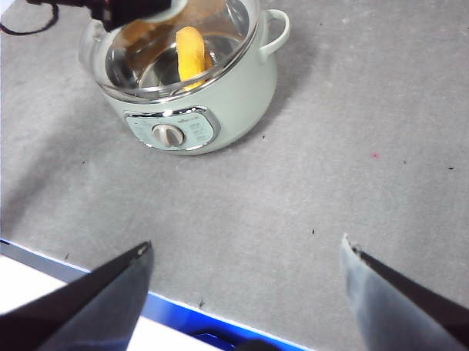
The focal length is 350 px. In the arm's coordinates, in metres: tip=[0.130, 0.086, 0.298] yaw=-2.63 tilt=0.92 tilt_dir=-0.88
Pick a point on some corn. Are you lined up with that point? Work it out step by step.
Corn: pixel (192, 51)
Spot straight below the gripper: (307, 341)
Gap right in the picture ≈ -0.135 m
Gap up in the picture ≈ 0.377 m
Picture right, in the arm's axes = (cos(yaw), sin(yaw)) = (cos(-2.63), sin(-2.63)) = (-0.872, -0.490)
Picture up, in the arm's axes = (-sin(yaw), cos(yaw)) = (0.490, -0.872)
Move = gap right * picture right + gap up * picture up = -0.135 * (-0.872, -0.490) + 0.377 * (0.490, -0.872) = (0.302, -0.263) m
Target = tip + move = (0.130, 0.086) + (0.302, -0.263) = (0.432, -0.177) m
Distance to move = sqrt(0.302^2 + (-0.263)^2) = 0.400 m
Lined up (within 0.02 m)? 0.400 >= 0.02, so no
